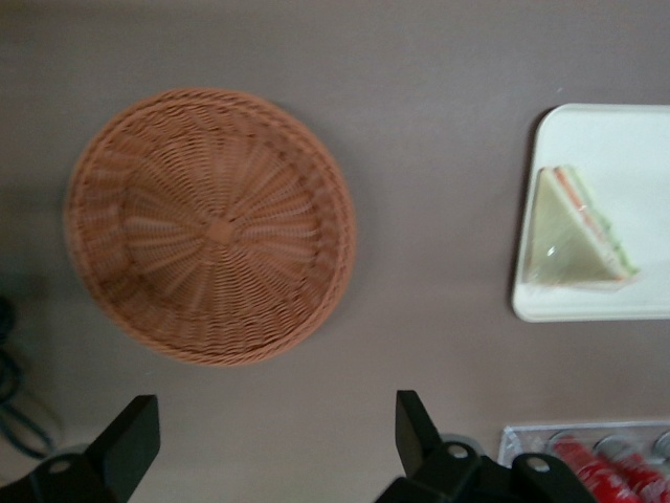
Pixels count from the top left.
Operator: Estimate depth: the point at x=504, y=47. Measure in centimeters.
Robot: It's 44.0 cm away.
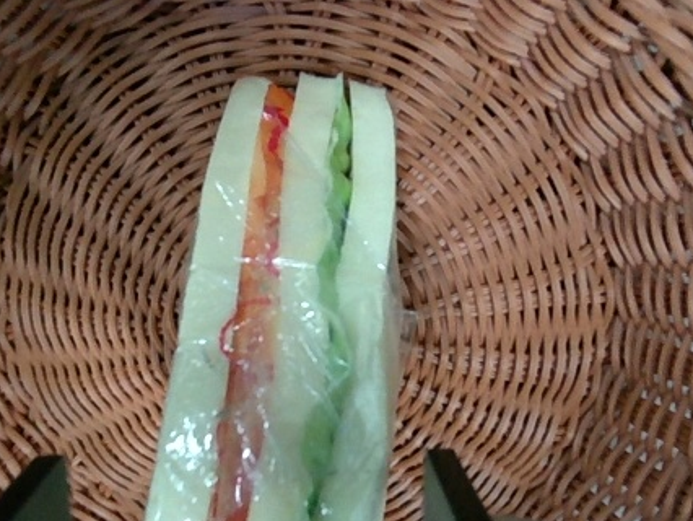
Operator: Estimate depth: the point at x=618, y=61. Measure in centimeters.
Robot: It's 16.2 cm away.
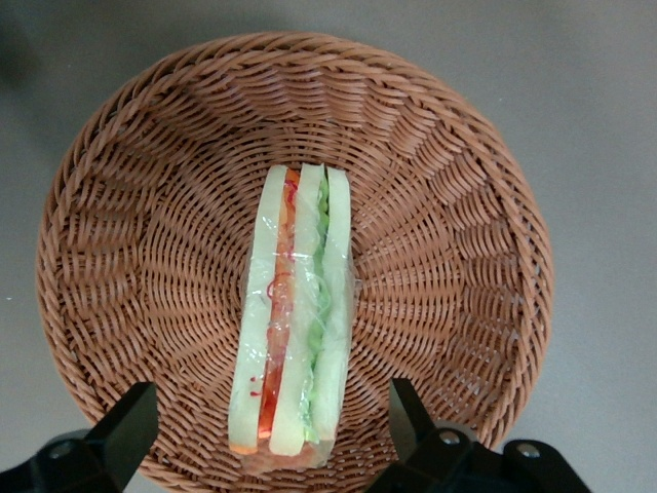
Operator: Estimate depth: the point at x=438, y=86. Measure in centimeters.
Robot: It's 19.5 cm away.
